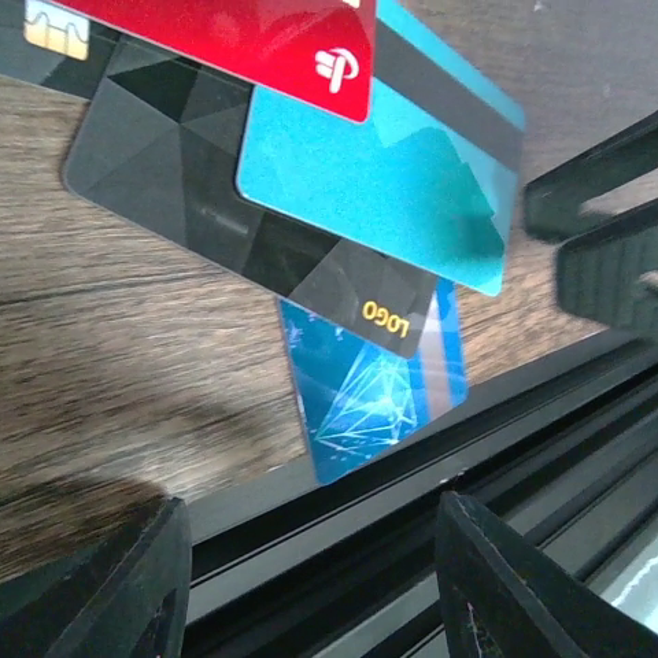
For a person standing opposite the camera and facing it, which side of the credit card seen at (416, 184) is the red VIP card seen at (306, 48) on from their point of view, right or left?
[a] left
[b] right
b

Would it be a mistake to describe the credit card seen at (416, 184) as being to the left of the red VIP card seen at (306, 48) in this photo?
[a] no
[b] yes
b

